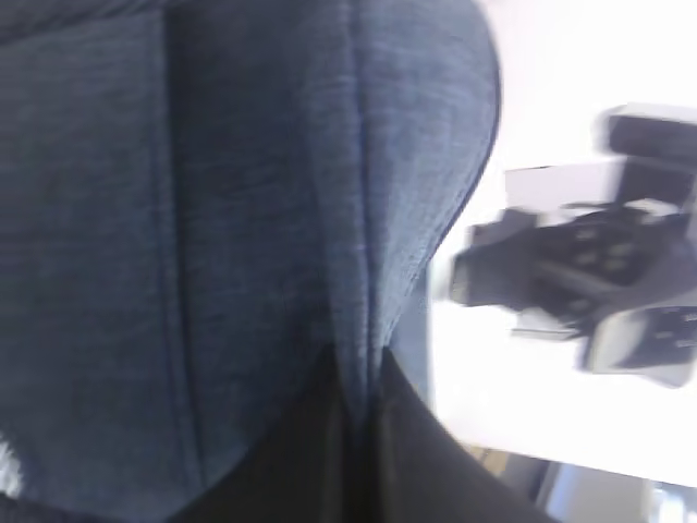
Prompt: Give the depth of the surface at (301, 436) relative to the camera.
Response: 81 mm

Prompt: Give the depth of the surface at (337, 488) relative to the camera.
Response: 70 mm

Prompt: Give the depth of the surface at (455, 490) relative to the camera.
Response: 67 mm

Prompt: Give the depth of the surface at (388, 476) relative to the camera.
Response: 71 mm

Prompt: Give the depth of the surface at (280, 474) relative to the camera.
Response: 71 mm

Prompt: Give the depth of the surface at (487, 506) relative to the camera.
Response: 63 mm

